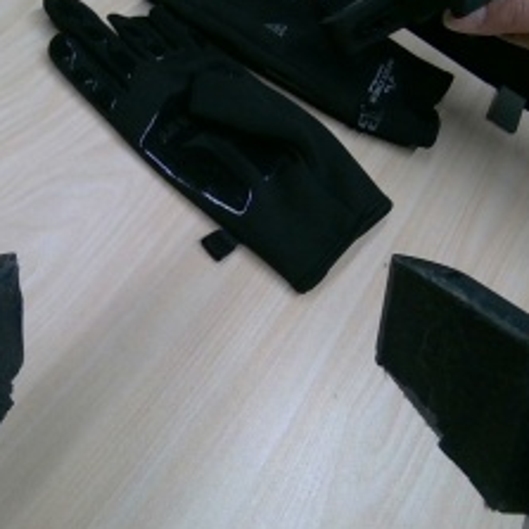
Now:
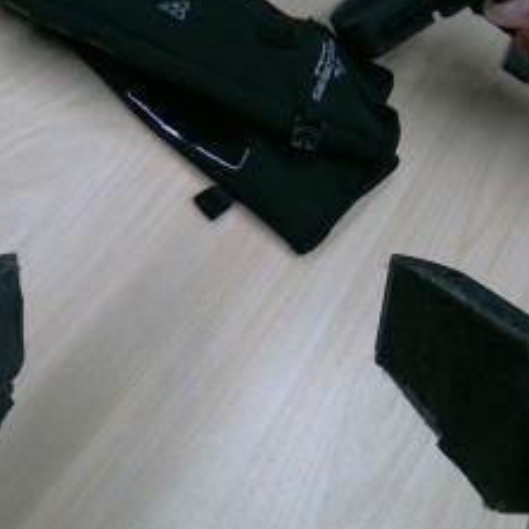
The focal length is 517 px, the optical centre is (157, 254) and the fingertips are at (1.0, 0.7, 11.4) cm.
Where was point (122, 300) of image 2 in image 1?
[133, 335]
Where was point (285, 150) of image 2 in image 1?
[287, 195]
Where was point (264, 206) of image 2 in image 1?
[266, 247]
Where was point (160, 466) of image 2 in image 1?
[167, 492]
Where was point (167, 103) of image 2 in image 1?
[176, 152]
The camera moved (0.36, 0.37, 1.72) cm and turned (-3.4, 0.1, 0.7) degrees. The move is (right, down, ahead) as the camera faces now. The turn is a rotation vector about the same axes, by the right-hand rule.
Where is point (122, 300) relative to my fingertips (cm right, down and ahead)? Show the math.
In image 1: (133, 335)
Lens distortion: small
Without the rotation = (133, 335) rotated by (3.4, -0.1, -0.7) degrees = (133, 304)
Disparity in x = 133 - 122 = 11 px
Pixels from centre = 133 - 157 = -24 px
Depth = (focal length × move right - pixels from centre × move ahead) / disparity = (517 × 0.36 - (-24) × 1.72) / 11 = (186.12 - (-41.28)) / 11 = 227.4 / 11 = 20.7 cm
Right of the camera = (x - centre x) × depth / focal length = (122 - 157) × 20.7 / 517 = -1.4 cm
Down from the camera = (y - centre y) × depth / focal length = (300 - 254) × 20.7 / 517 = 1.8 cm
Offset = (right, down, depth) - fingertips = (-1.4, 1.8, 20.7) - (1.0, 0.7, 11.4) = (-2.4, 1.1, 9.3) cm
Between the fingers? no
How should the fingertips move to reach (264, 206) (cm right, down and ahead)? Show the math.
In image 1: (266, 247)
Lens distortion: small, but the shift is too small to rely on once the turn is undone
Depth by eye ≈ 22.9 cm
Right of the camera = (x - centre x) × depth / focal length = (264 - 157) × 22.9 / 517 = 4.7 cm
Down from the camera = (y - centre y) × depth / focal length = (206 - 254) × 22.9 / 517 = -2.1 cm
Offset = (right, down, depth) - fingertips = (4.7, -2.1, 22.9) - (1.0, 0.7, 11.4) = (3.7, -2.8, 11.5) cm
Between the fingers? no
